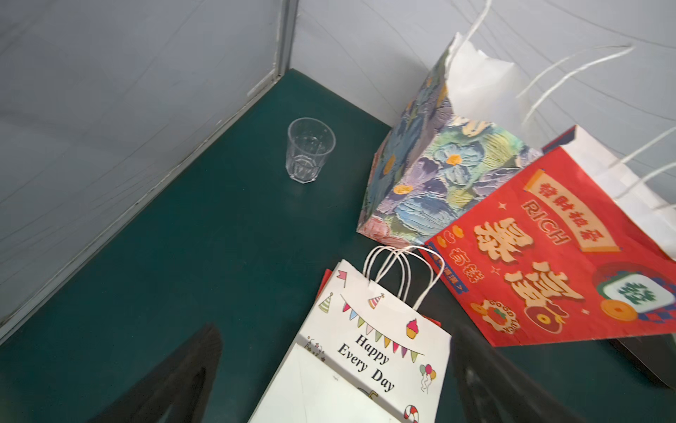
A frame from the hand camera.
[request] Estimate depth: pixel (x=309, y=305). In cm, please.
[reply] 35.4 cm
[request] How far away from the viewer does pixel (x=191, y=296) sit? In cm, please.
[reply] 31.7 cm
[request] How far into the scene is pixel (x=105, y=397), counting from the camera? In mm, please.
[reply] 252 mm
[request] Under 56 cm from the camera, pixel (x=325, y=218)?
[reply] yep
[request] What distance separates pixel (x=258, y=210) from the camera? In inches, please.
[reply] 16.0 in
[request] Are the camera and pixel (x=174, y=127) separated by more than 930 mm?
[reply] nope
